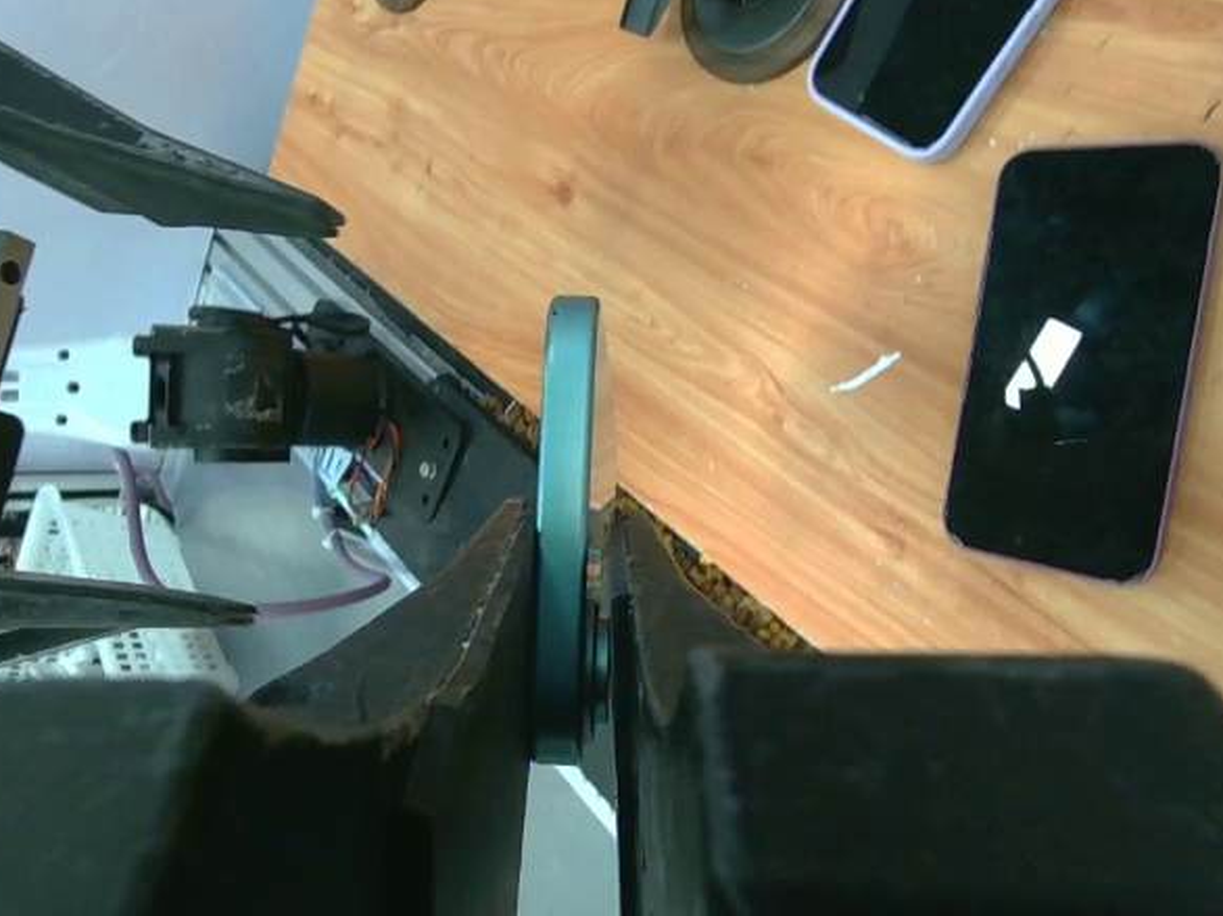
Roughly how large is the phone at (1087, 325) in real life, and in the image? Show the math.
Real size ≈ 14.3 cm
Edge pixels: (1046, 564), (1118, 146)
Size in pixels = √((1118 - 1046)² + (564 - 146)²) = 424 px
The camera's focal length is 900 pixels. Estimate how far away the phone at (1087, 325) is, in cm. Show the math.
Depth = focal length × real size / size in pixels = 900 × 14.3 / 424 = 30.4 cm
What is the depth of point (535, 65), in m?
0.51
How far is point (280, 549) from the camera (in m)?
0.69
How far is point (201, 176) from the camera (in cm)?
19.3
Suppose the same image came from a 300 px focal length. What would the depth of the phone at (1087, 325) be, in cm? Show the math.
Depth = focal length × real size / size in pixels = 300 × 14.3 / 424 = 10.1 cm
